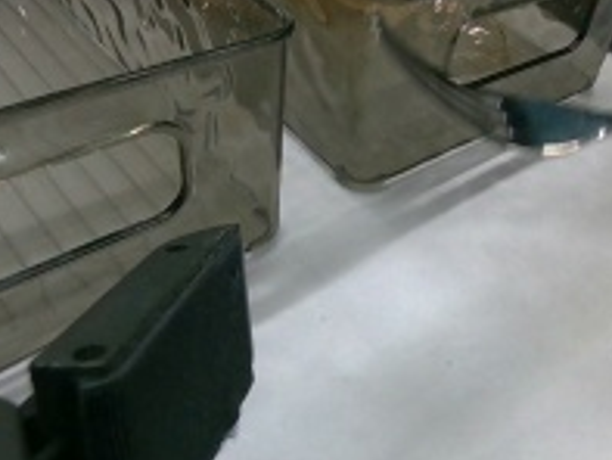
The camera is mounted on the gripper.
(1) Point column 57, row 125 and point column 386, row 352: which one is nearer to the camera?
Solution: point column 57, row 125
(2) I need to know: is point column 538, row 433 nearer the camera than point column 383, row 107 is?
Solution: yes
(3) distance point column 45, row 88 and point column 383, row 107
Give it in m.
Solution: 0.132
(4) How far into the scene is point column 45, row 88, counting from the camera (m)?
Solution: 0.274
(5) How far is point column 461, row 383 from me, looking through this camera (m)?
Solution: 0.189
